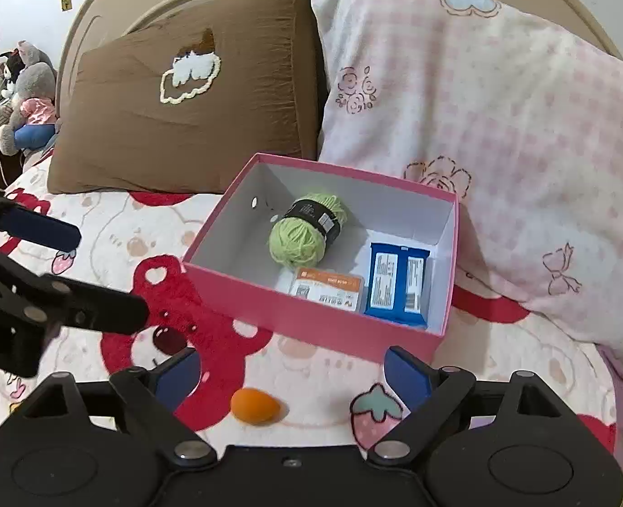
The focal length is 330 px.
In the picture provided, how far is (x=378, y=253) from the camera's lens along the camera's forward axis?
1.508ft

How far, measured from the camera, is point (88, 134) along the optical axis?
56.2 centimetres

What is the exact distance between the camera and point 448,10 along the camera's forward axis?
0.996 feet

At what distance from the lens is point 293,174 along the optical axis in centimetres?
47.0

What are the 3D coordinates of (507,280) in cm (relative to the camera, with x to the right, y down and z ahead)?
(27.8, 3.4, 41.7)

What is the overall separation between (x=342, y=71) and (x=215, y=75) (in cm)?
19.6

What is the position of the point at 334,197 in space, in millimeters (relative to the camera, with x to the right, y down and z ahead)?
(32, -79, 475)

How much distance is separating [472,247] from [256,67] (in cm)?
39.9

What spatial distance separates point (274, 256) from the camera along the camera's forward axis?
435 millimetres

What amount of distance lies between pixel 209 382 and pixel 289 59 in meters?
0.450

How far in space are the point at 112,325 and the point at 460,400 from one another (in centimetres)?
13.1

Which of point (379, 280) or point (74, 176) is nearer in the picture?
point (379, 280)

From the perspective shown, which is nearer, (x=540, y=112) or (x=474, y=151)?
(x=540, y=112)

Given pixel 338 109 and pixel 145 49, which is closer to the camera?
pixel 338 109

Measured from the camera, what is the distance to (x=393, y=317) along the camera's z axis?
39.0cm

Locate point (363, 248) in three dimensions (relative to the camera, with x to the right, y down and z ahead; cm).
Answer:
(7.5, -0.8, 48.5)

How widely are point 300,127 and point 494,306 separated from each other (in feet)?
1.259

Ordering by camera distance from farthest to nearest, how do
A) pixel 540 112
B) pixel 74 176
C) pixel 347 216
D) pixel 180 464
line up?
1. pixel 74 176
2. pixel 347 216
3. pixel 540 112
4. pixel 180 464

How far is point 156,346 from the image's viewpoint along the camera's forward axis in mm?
392

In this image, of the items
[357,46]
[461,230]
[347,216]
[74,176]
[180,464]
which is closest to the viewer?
[180,464]

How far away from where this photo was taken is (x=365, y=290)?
17.36 inches

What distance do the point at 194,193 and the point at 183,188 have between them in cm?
2.3

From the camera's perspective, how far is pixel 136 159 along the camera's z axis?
550 millimetres
